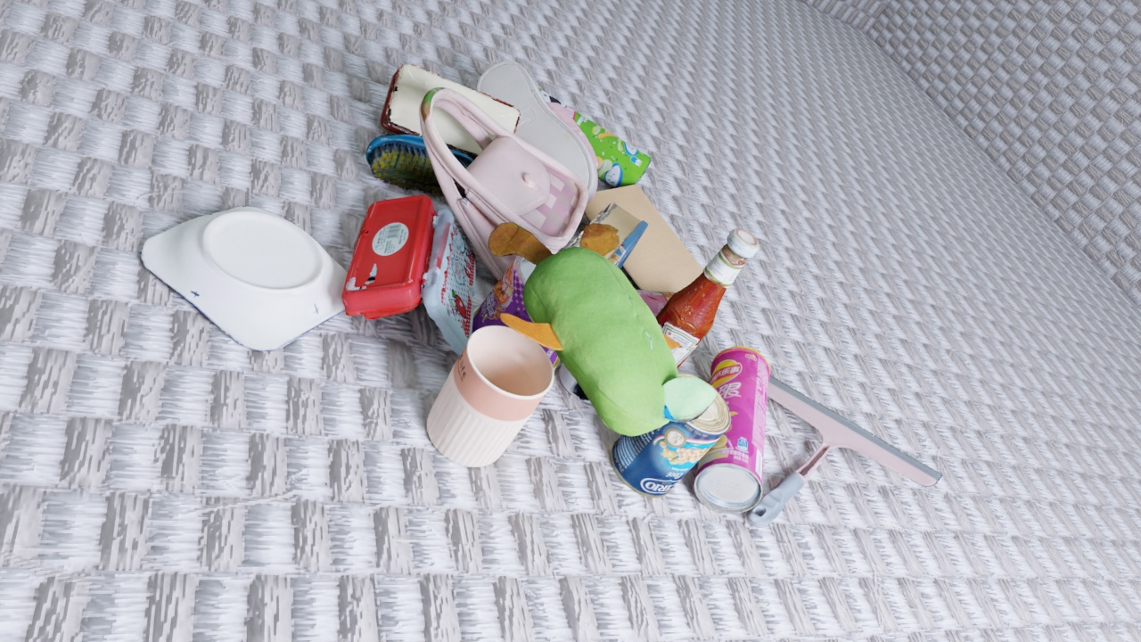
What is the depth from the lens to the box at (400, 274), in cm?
85.2
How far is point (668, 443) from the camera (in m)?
0.774
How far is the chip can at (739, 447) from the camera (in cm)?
91.2
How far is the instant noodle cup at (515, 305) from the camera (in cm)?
86.3
